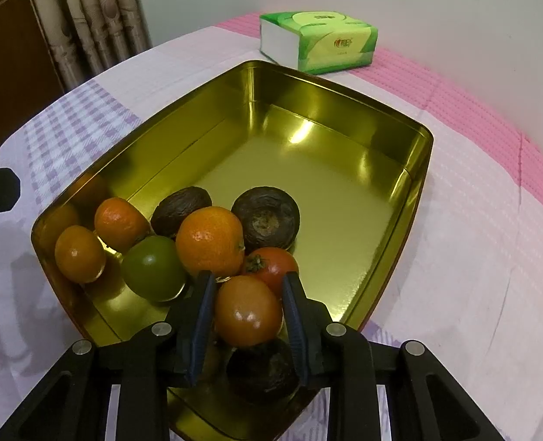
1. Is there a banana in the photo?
No, there is no banana in view.
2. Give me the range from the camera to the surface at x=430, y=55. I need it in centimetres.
Approx. 30.8 cm
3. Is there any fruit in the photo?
Yes, several round fruits.
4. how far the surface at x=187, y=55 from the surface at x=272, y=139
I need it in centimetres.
Approx. 23.2 cm
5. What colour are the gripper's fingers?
The gripper's fingers are black.
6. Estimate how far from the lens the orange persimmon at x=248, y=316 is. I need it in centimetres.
Approx. 10.3 cm
